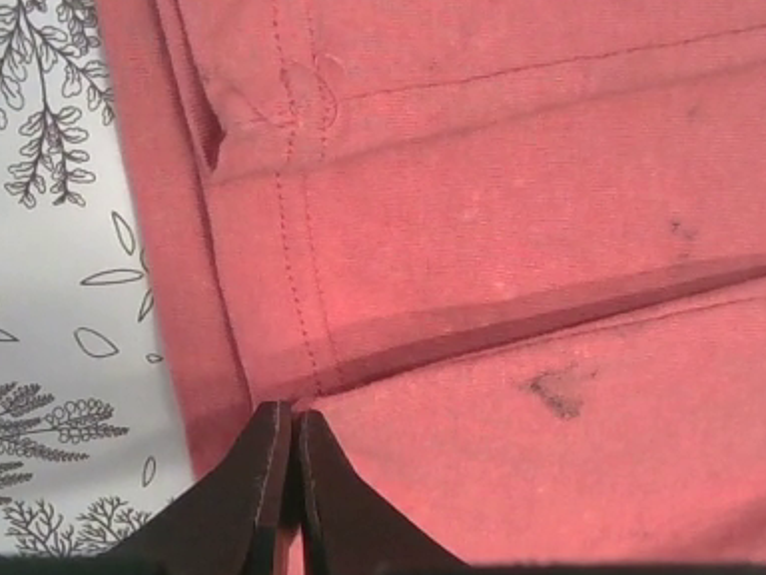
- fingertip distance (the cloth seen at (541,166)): 7.4cm
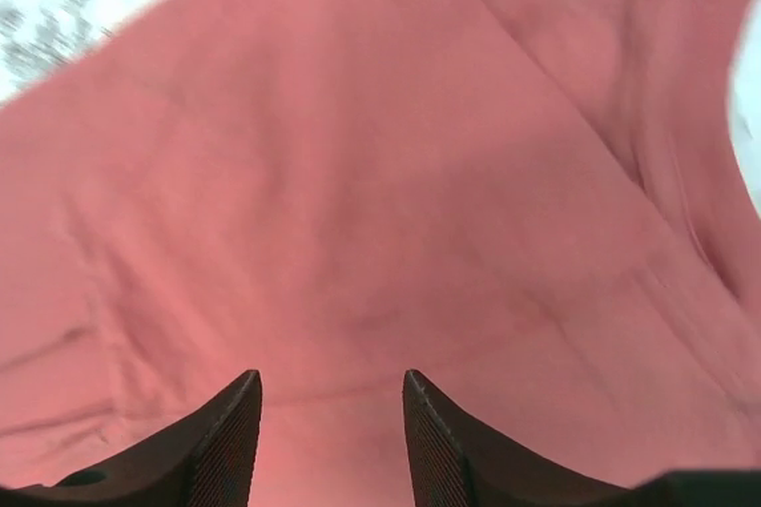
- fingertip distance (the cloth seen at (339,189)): 8.2cm
